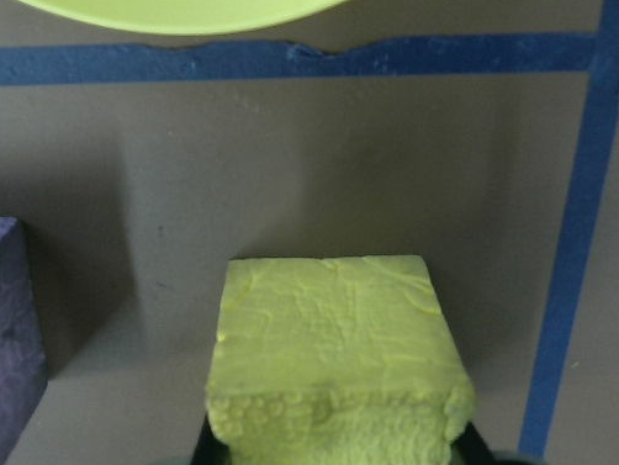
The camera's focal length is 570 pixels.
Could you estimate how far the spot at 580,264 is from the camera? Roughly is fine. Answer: Roughly 18 cm.
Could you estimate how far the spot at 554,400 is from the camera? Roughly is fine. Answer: Roughly 20 cm.
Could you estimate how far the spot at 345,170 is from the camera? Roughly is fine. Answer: Roughly 16 cm.
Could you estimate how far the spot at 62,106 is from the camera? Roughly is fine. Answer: Roughly 15 cm.
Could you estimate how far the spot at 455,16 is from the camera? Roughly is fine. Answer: Roughly 14 cm.
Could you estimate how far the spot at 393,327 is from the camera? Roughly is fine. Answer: Roughly 14 cm.
